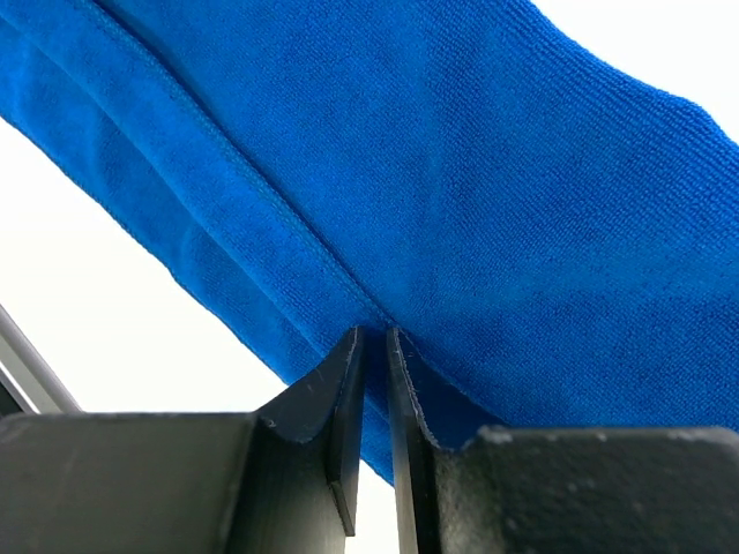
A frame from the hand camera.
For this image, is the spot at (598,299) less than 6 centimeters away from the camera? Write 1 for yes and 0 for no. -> 0
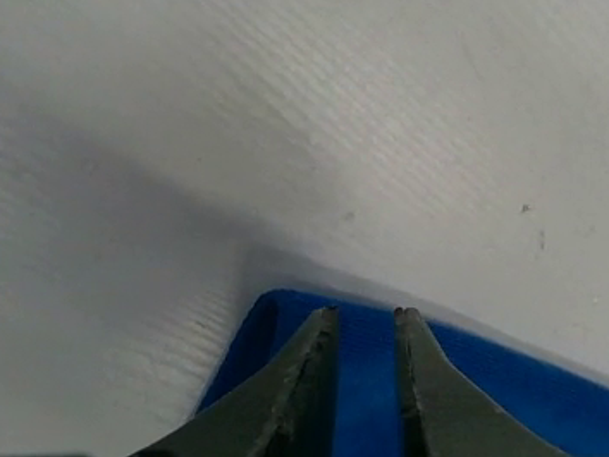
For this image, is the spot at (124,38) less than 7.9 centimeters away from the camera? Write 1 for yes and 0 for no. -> 0
